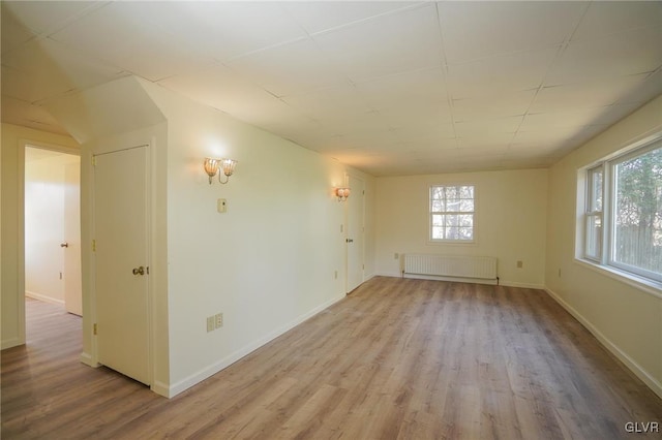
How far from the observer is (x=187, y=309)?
8.08ft

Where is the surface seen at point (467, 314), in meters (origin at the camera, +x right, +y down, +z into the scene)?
(1.94, 1.35, 4.29)

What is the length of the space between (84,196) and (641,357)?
16.9 ft

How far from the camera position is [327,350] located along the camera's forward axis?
124 inches

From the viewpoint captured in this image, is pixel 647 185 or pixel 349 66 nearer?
pixel 349 66

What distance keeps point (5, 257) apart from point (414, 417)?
428 centimetres

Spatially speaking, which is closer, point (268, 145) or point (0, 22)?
point (0, 22)

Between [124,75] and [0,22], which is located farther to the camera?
[124,75]

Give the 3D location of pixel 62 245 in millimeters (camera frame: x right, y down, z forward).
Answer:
(-3871, 365, 4332)

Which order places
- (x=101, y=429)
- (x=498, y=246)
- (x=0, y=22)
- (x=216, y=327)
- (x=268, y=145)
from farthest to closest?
(x=498, y=246)
(x=268, y=145)
(x=216, y=327)
(x=101, y=429)
(x=0, y=22)

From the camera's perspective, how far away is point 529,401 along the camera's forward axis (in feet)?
7.43

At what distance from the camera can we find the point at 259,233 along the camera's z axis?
3.24m

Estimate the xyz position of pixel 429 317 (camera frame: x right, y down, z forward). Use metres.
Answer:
(1.37, 1.36, 4.18)

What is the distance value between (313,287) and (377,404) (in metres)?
2.18

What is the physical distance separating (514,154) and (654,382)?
3.18 meters

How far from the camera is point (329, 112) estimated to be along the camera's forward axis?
108 inches

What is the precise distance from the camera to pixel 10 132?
319cm

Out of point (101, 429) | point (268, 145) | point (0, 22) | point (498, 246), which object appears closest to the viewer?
point (0, 22)

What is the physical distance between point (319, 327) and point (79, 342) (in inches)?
105

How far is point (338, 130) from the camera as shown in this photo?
3.33 metres

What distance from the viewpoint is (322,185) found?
14.9ft

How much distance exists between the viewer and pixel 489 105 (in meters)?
2.60

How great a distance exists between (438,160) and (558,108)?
238 cm
